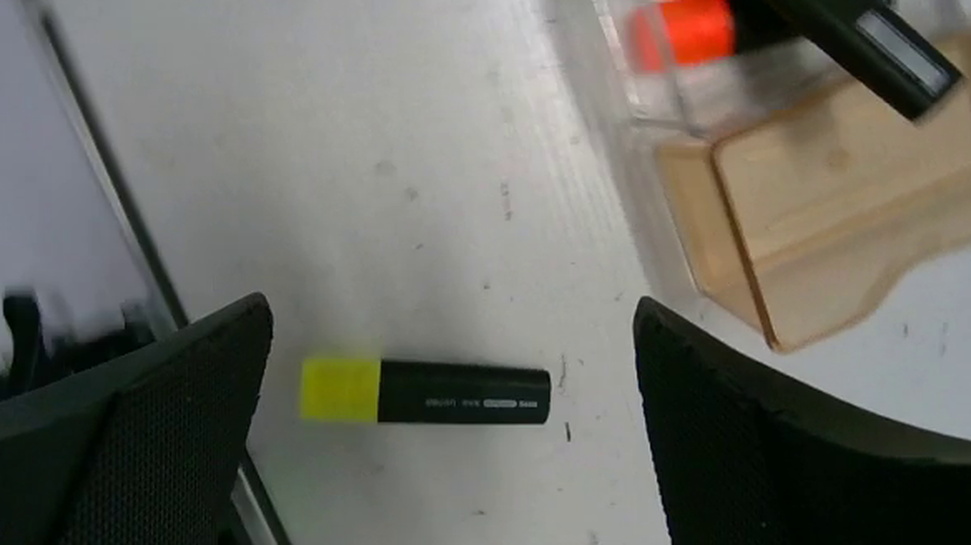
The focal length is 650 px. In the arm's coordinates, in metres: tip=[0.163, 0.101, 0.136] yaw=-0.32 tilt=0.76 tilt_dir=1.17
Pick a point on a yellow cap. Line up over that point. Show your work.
Yellow cap: at (340, 391)
Where the gripper would land: (438, 239)
Gap right in the image ≈ -0.040 m
Gap up in the image ≈ -0.061 m
Image right, in the arm's axes = (cos(yaw), sin(yaw)) = (cos(-0.32), sin(-0.32)) = (0.949, -0.315)
Image up, in the arm's axes = (-sin(yaw), cos(yaw)) = (0.315, 0.949)
Move = gap right * image right + gap up * image up = -0.040 * (0.949, -0.315) + (-0.061) * (0.315, 0.949) = (-0.057, -0.045) m
Target = tip + move = (0.163, 0.101) + (-0.057, -0.045) = (0.106, 0.056) m
Length of the move = sqrt((-0.057)^2 + (-0.045)^2) = 0.073 m
Lined up to begin with (within 0.02 m)? 0.073 >= 0.02, so no
